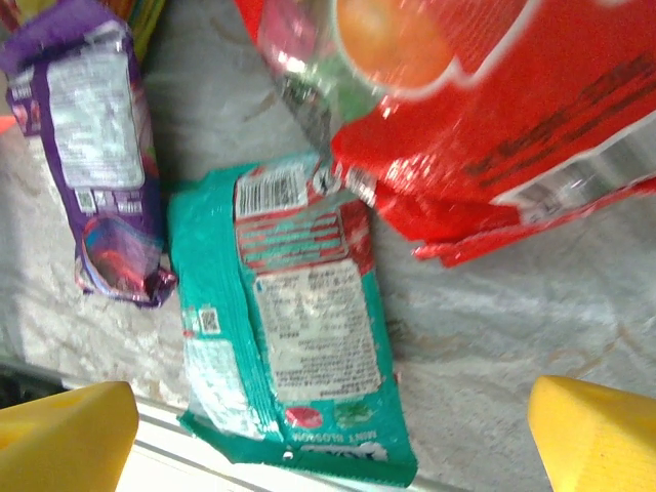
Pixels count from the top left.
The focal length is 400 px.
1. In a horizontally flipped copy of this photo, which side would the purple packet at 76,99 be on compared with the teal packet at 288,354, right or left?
Right.
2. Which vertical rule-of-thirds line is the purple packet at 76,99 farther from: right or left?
Right.
